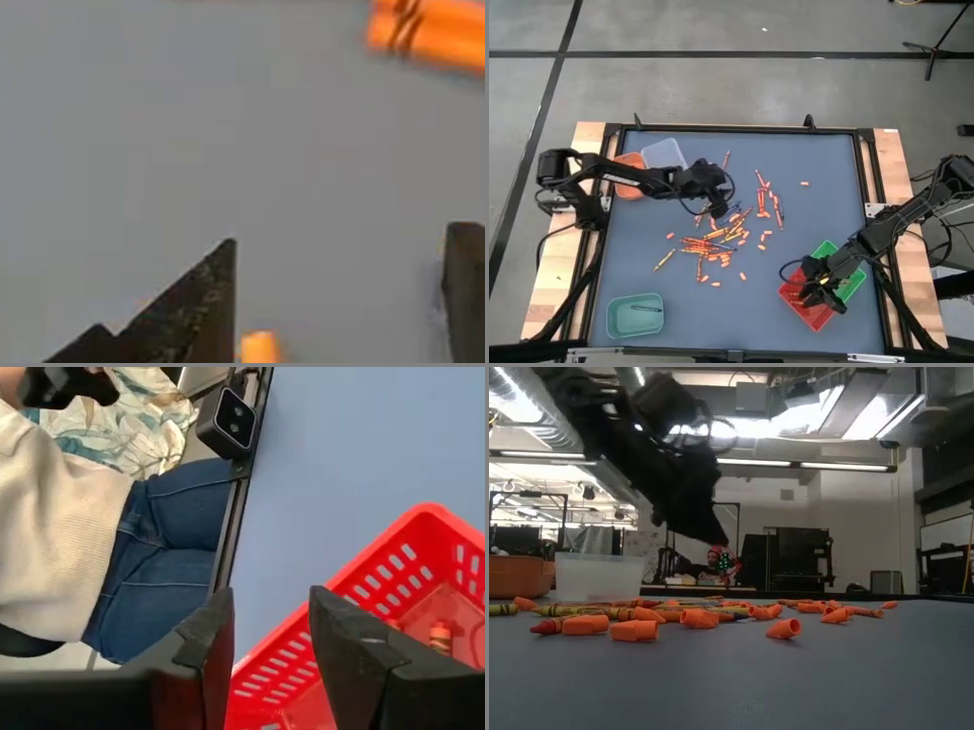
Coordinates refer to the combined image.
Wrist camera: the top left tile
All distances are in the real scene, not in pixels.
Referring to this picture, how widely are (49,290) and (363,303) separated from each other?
0.258 feet

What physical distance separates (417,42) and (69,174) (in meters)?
0.105

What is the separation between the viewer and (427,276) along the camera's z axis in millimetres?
199

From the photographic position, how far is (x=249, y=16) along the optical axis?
9.39 inches

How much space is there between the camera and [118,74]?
0.231 meters

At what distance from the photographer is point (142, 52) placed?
0.235 m

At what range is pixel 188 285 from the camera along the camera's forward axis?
86 mm

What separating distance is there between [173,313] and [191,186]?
13.6 centimetres

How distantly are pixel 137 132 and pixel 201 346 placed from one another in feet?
0.505

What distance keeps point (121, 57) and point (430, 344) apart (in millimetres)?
119

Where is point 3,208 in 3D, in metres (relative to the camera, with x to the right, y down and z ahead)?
(-0.064, 0.007, 0.214)

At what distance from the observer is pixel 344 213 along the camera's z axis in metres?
0.208

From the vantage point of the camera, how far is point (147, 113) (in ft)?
0.737

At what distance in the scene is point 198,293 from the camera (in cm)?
8.2

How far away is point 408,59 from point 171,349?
0.575 feet

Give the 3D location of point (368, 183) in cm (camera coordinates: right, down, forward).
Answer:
(3.4, 0.0, 21.1)

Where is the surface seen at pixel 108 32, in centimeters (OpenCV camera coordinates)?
(-4.1, -4.5, 23.8)

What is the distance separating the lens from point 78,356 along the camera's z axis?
0.068 metres
